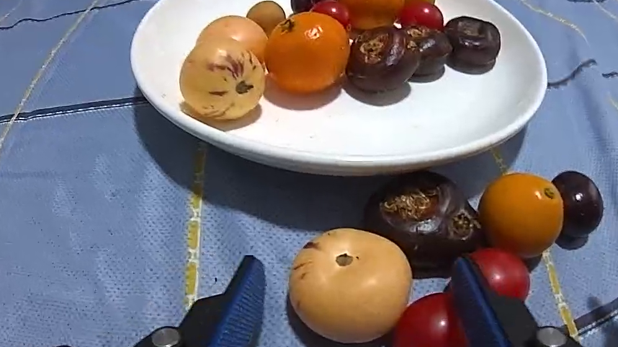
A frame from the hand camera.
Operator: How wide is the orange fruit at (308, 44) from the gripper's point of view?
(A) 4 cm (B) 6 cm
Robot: (A)
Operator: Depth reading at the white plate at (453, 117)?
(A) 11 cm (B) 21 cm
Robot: (B)
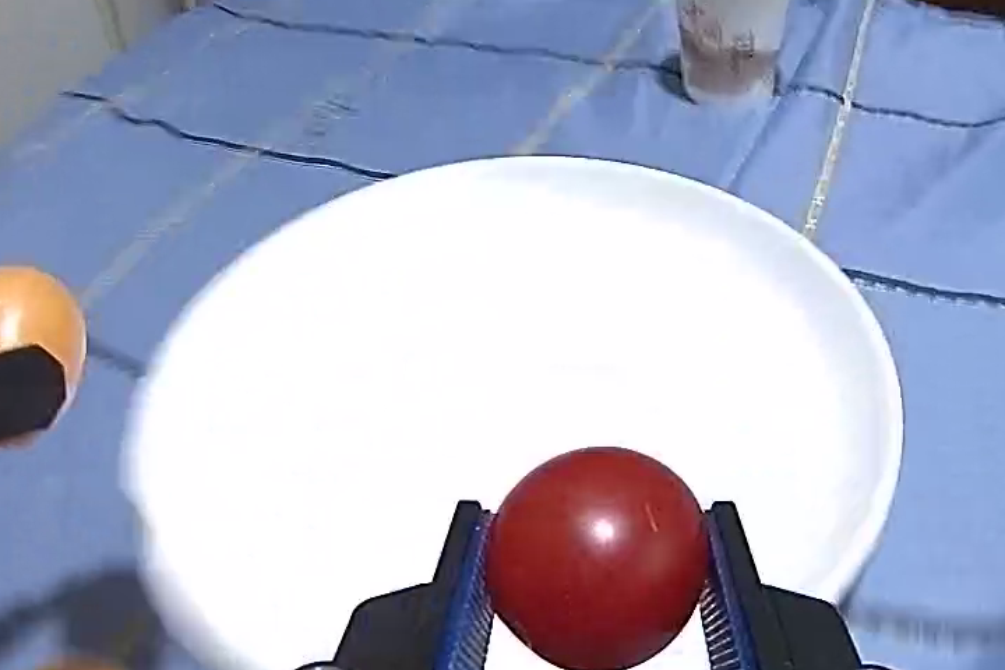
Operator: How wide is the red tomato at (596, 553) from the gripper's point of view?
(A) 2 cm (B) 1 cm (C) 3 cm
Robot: (C)
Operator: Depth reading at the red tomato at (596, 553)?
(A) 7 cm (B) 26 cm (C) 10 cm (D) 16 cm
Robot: (C)
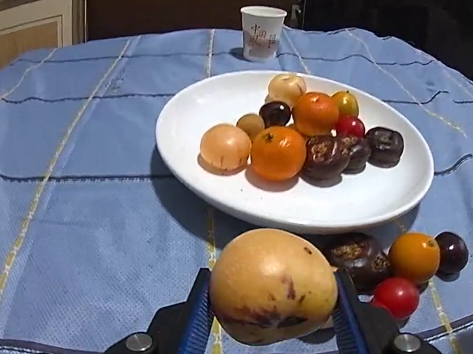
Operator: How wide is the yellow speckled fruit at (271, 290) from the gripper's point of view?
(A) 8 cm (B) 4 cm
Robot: (B)
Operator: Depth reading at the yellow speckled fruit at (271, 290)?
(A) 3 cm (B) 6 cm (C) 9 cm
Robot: (C)
